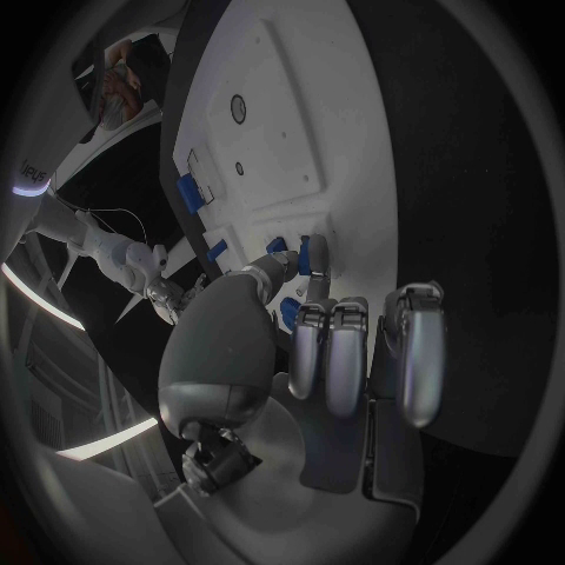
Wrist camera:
Q1. Which one is closer up, the spot at 224,226 or the spot at 376,253?
A1. The spot at 376,253.

Q2. The spot at 377,280 nearer to the lens than the spot at 283,212?
A2. Yes.

Q3. What's the distance from my viewpoint to the spot at 290,180?
A3. 11.9 centimetres.

Q4. The spot at 219,221 is how far from the camera?
A4. 27.5 centimetres.

